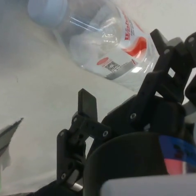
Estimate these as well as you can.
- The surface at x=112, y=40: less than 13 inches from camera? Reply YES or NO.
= YES.
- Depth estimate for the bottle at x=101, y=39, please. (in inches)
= 9.0
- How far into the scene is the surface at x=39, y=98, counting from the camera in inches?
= 14.4
